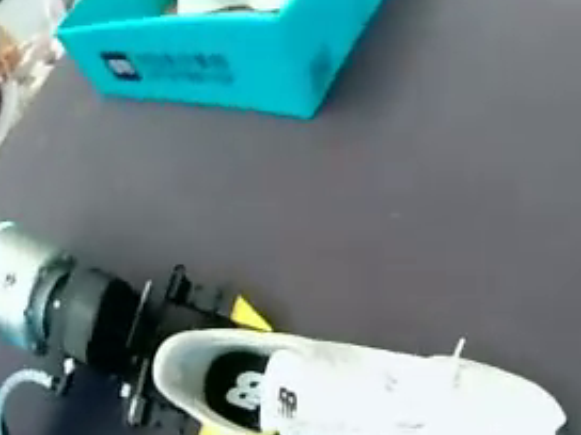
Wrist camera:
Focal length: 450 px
The surface at (165,67) sits 19.3 inches from the camera.
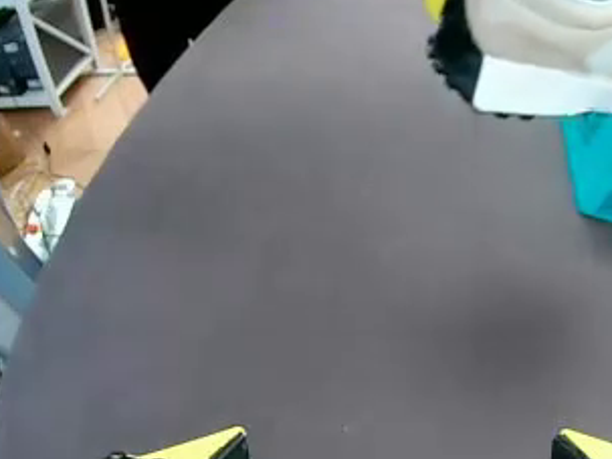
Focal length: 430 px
The surface at (346,385) sits 14.2 inches from the camera.
